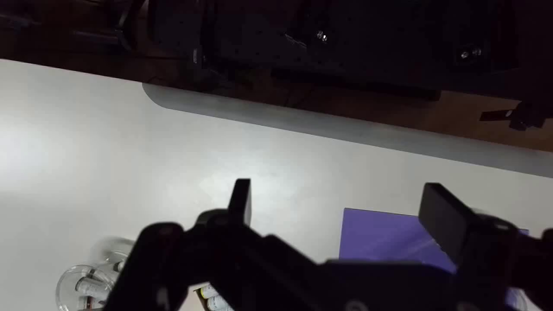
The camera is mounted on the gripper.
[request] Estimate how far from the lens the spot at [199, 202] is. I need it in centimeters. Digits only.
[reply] 53.6
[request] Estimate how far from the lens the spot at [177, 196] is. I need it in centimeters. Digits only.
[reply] 54.1
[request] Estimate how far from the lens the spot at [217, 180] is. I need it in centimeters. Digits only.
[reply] 52.5
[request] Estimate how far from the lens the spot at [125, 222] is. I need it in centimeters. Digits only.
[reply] 56.4
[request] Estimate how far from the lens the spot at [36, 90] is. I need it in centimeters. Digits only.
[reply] 55.8
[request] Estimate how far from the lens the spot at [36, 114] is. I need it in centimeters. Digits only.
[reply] 56.4
